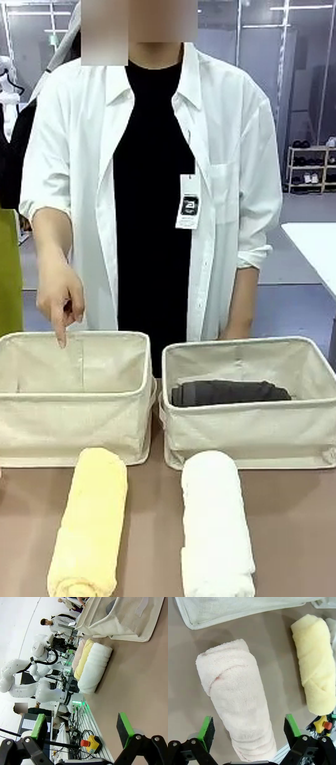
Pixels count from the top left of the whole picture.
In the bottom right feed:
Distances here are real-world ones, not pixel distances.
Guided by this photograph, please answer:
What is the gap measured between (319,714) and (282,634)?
7.90 inches

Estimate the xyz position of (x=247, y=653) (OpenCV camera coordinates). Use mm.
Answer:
(-5, -32, 142)

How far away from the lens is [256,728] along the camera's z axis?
0.167 meters

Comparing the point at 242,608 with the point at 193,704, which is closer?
the point at 242,608

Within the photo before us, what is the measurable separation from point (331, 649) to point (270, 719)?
19.5cm

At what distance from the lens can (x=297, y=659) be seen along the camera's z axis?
274 millimetres

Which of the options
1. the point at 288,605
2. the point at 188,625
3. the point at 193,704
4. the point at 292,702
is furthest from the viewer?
the point at 292,702

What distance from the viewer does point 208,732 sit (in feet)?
0.372

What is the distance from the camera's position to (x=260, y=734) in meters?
0.172

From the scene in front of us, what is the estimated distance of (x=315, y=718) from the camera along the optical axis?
0.586 metres

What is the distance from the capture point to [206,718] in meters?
0.129

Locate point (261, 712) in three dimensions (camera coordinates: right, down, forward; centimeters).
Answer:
(1.3, 4.1, 16.6)

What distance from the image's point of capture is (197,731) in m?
0.194

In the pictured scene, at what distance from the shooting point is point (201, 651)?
180 millimetres

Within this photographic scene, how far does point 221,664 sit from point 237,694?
0.038 metres

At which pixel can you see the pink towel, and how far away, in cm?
[235, 702], 14.4 cm

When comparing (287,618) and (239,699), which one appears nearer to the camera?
(239,699)

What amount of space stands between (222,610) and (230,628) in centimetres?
6.8
